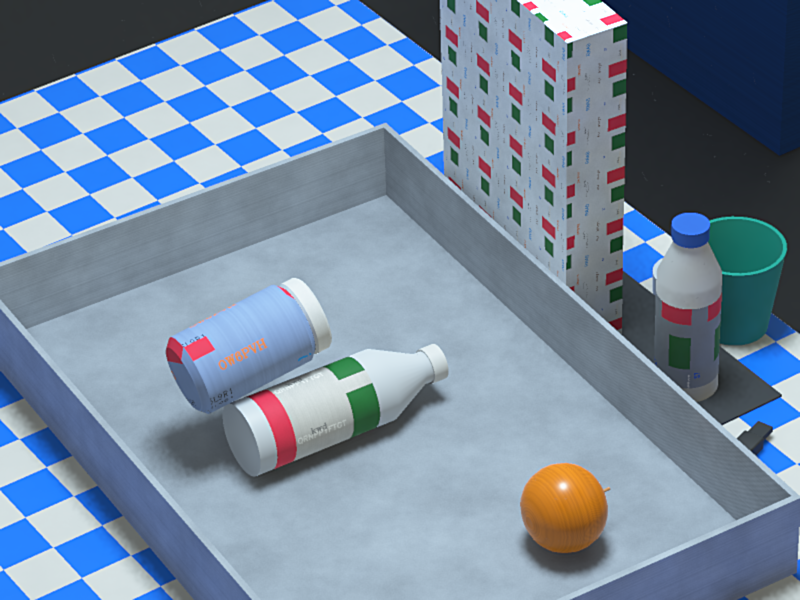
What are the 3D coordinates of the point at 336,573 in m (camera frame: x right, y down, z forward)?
(-0.048, 0.209, 2.518)

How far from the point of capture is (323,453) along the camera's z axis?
2.633 metres

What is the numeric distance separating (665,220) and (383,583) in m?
1.545

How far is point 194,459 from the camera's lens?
263.1 centimetres

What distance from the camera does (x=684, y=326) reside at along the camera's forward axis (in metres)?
2.626

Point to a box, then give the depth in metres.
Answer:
(542, 131), 2.631 metres

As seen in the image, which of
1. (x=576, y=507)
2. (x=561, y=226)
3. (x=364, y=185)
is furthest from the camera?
(x=364, y=185)

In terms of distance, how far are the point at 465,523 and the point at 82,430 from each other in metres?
0.311

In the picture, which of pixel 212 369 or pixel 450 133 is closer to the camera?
pixel 212 369

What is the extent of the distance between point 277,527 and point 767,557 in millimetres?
380

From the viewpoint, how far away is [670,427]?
8.521 ft

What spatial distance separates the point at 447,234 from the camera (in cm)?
283.4

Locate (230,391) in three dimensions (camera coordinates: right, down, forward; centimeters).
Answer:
(-13.2, 7.1, 257.6)

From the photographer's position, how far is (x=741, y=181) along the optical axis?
404.5 cm

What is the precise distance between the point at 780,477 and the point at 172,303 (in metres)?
0.548

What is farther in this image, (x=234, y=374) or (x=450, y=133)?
(x=450, y=133)

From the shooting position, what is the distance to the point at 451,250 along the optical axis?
9.310 feet

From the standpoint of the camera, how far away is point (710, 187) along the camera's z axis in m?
4.036
